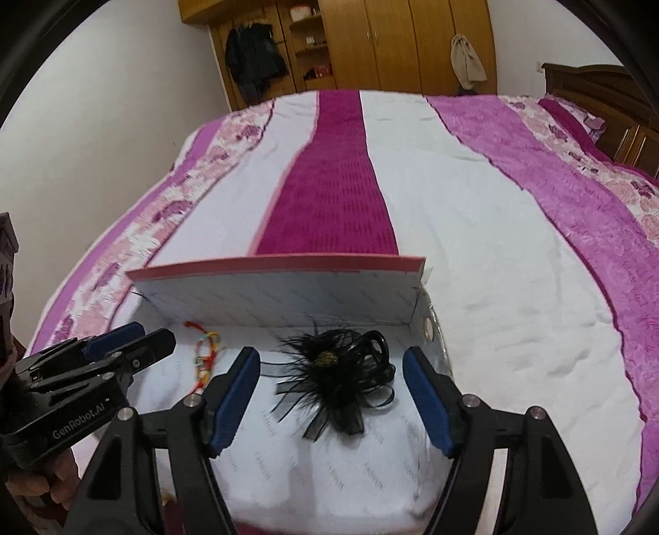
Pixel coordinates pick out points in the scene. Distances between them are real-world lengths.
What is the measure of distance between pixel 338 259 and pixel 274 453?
5.62 inches

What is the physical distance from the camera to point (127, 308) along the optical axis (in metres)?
0.28

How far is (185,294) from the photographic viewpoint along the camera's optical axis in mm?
206

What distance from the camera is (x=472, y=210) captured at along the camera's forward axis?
305 millimetres

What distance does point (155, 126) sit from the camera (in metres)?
1.41

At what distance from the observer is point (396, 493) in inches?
4.62

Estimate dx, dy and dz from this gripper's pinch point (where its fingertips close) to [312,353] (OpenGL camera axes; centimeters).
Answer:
(-1.2, -0.8, -3.3)

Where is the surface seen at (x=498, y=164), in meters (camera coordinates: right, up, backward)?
(0.375, 0.267, -0.419)

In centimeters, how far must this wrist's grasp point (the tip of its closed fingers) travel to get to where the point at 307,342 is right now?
4.2

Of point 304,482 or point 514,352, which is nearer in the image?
point 304,482

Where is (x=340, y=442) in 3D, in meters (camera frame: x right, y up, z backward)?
(0.008, -0.108, -0.150)

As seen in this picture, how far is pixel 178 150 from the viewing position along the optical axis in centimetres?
174.6

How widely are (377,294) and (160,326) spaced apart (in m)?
0.23

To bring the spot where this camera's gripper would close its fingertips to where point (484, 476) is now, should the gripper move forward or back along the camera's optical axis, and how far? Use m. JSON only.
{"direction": "back", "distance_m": 0.089}

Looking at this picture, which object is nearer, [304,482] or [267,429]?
[304,482]

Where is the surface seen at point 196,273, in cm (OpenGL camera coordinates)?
(-10.6, 0.9, -18.2)

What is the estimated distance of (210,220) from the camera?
0.40 metres

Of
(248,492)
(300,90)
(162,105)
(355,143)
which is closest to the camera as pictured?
(248,492)

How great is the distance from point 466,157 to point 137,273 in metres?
0.62

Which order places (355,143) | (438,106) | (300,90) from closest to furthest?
(355,143), (438,106), (300,90)

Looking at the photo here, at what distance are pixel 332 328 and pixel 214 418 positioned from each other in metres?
0.16

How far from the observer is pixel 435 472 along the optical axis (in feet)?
0.39

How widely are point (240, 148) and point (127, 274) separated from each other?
29.31 inches

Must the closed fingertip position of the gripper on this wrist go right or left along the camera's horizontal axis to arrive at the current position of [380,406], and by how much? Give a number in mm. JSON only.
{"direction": "right", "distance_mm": 35}

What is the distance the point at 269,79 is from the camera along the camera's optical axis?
2.09 m

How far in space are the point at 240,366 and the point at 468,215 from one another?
1.079 ft
